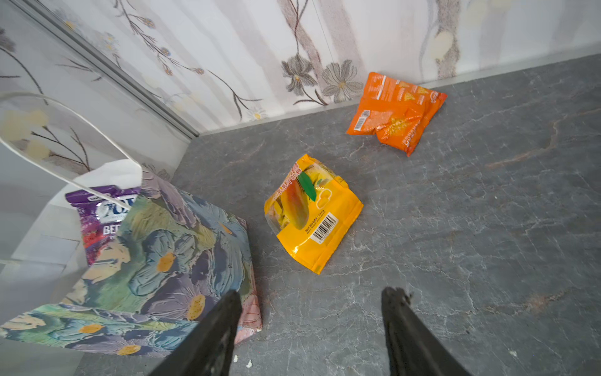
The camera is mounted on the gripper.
(1) What's the forward offset of the orange packet near 397,108 from the fingertips along the tool axis?
Solution: 13.2 inches
(2) Does the end effector have to travel left to line up with the yellow mango packet near 314,208? Return a boolean.
Solution: false
(3) Estimate the left/right move needed to align the gripper with the purple packet near 101,214.
Solution: 11.2 inches left
(4) Distance and direction, both horizontal and vertical, from the gripper's aim to the orange packet near 397,108?
Solution: 6.4 inches right, 1.1 inches up
(5) Compute the distance along the gripper's forward axis from the finger tips to the purple packet near 101,214.
Solution: 7.0 inches
(6) Forward distance along the tool axis, fingertips to the yellow mango packet near 314,208?
Solution: 9.1 inches
